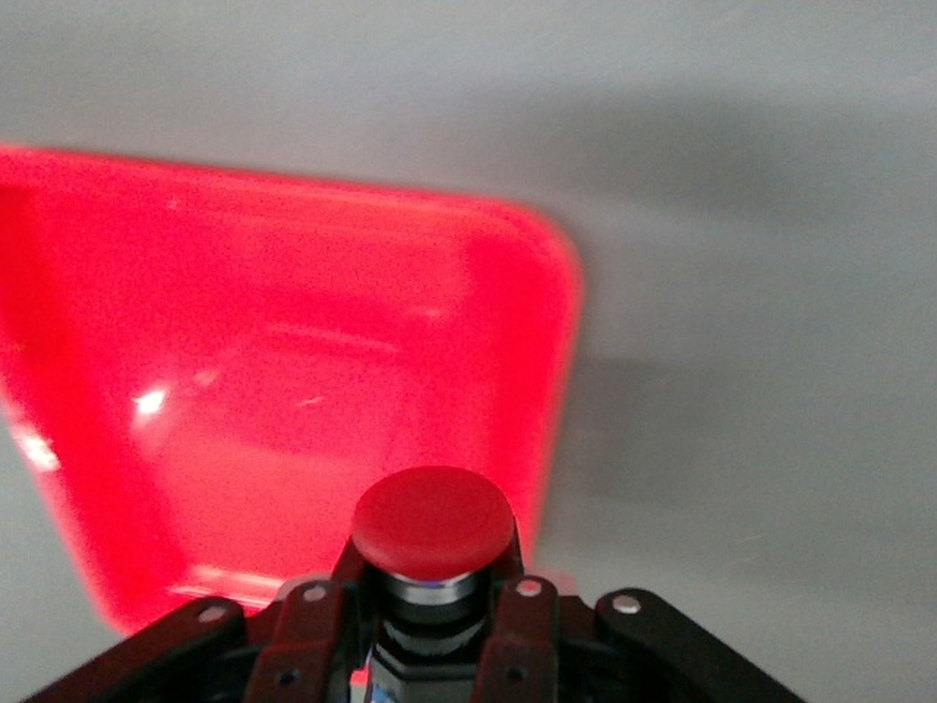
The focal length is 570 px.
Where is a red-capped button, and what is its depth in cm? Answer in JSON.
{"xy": [431, 523], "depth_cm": 13.1}
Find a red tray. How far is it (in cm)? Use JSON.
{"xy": [236, 347], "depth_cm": 28.2}
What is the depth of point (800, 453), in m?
0.272
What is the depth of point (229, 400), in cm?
30.1
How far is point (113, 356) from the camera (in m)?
0.295
